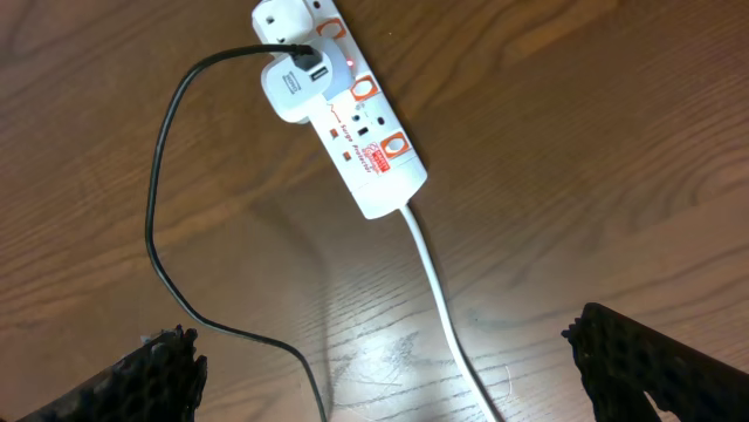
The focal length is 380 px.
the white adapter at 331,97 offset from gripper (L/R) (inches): left 1.4
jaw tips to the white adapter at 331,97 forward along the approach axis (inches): 10.0
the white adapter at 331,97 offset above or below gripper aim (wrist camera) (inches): up 1.0
